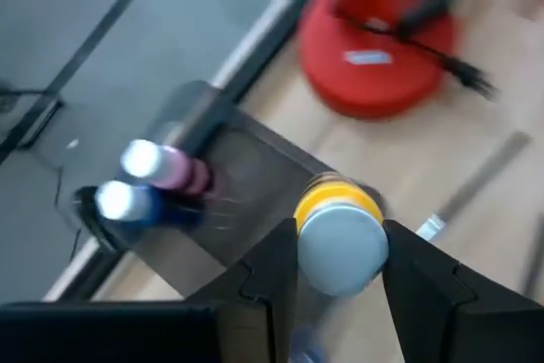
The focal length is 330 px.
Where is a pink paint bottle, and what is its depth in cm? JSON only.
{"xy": [156, 162], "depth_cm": 22.8}
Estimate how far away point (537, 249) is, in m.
0.265
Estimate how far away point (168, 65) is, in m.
1.385
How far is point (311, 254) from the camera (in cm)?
9.3
